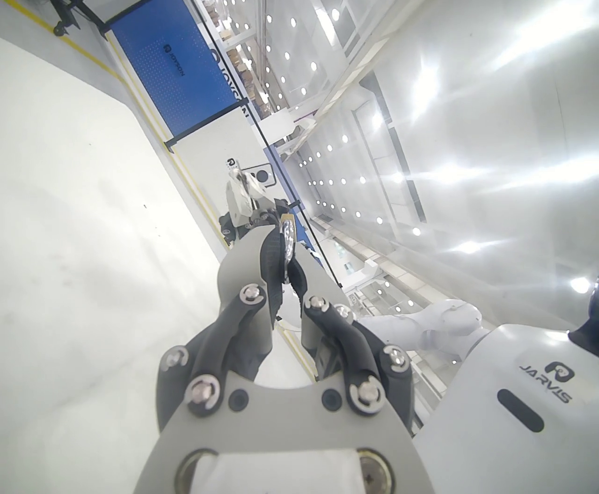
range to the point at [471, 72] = 279cm
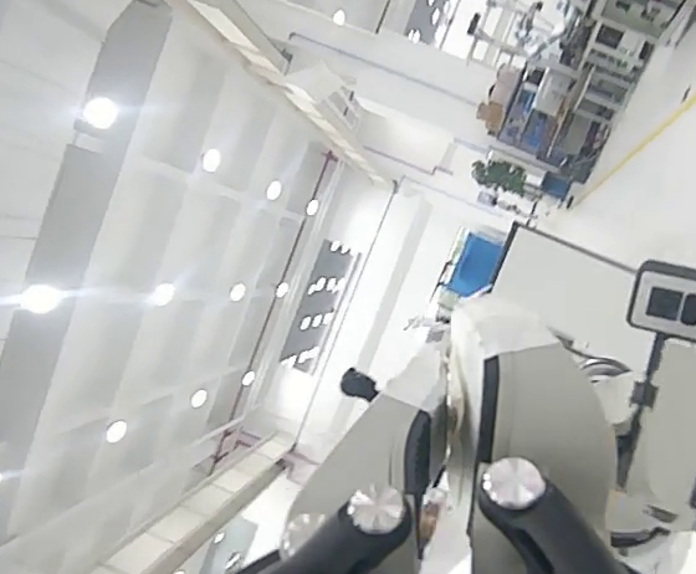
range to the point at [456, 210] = 614cm
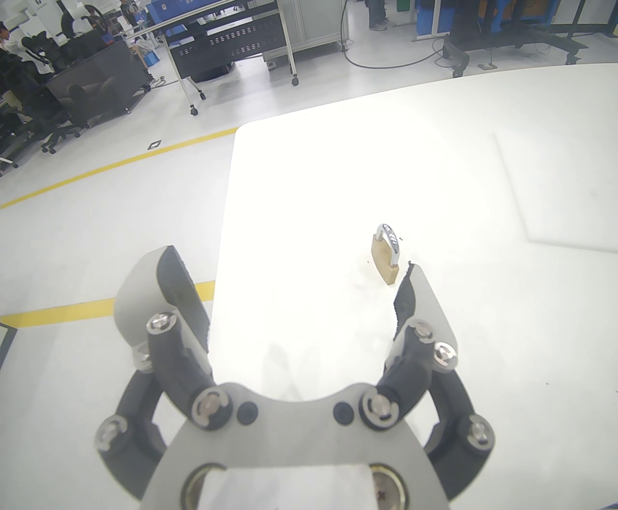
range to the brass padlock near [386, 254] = 21cm
